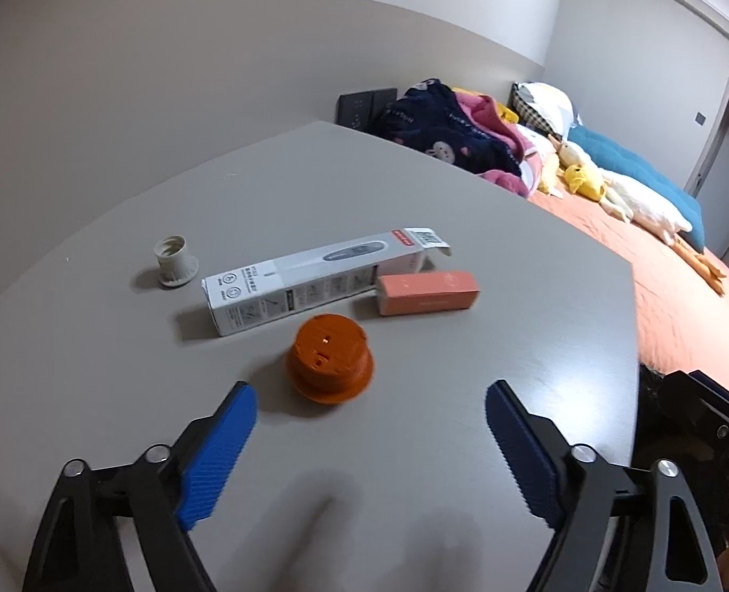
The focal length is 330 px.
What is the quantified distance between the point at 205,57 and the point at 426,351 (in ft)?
1.19

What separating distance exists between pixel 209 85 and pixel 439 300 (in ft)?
1.10

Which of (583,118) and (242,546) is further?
(583,118)

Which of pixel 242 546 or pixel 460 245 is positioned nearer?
pixel 242 546

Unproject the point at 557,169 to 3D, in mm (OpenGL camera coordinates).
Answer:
(877, 589, -1237)

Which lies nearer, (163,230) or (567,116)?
(163,230)

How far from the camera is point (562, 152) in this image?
1279 mm

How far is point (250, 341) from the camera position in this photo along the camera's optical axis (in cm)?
18.3

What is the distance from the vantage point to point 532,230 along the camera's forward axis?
310 millimetres

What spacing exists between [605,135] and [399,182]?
2732mm

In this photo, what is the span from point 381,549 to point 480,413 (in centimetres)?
9.1

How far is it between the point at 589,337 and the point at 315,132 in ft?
1.37

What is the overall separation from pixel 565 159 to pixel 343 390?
1.63 metres

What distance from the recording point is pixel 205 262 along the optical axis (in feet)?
0.74

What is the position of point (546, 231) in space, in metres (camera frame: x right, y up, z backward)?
(0.198, 0.072, -0.314)

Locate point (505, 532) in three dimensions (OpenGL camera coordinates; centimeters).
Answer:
(6.9, -11.7, -12.0)

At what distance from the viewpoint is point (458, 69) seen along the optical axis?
2.452ft

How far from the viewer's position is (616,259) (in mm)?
306

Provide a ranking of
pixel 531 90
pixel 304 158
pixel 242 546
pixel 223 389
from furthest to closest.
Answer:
pixel 531 90, pixel 304 158, pixel 223 389, pixel 242 546

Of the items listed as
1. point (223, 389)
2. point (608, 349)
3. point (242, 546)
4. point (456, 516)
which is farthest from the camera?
point (608, 349)

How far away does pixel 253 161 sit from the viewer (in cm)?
34.5

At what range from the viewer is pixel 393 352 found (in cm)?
19.0

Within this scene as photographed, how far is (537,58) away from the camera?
1.57 m
